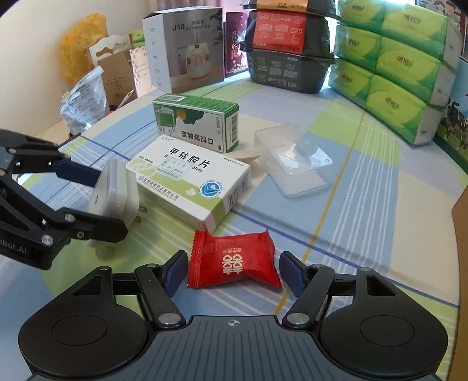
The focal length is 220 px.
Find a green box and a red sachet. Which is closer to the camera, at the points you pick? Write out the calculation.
Green box: pixel (204, 122), depth ≈ 23.3 cm
Red sachet: pixel (231, 258), depth ≈ 14.5 cm
Depths: 14.5 < 23.3
Closer: red sachet
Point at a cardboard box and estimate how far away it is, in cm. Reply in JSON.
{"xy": [182, 39], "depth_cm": 32.5}
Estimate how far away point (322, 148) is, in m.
0.262
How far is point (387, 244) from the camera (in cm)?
16.4
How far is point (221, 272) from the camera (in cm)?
14.3
